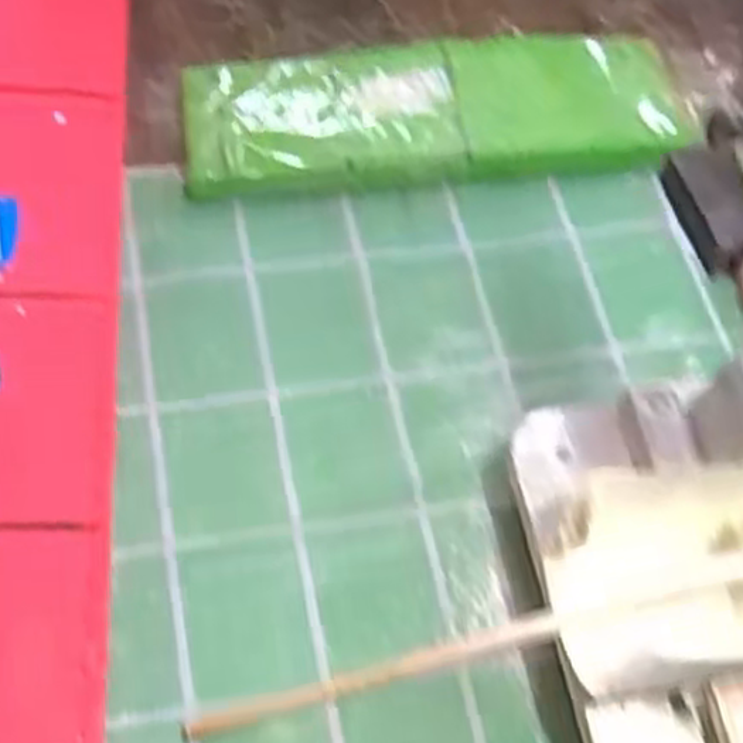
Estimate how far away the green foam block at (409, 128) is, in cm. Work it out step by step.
Endpoints: (182, 135), (683, 97)
Physical size: about 17.8 cm
Size in pixels = sqrt((683 - 182)^2 + (135 - 97)^2) = 502 px
Focal length: about 1010 px
Distance from the camera = focal length * physical size / size in pixels = 1010 * 17.8 / 502 = 35.8 cm
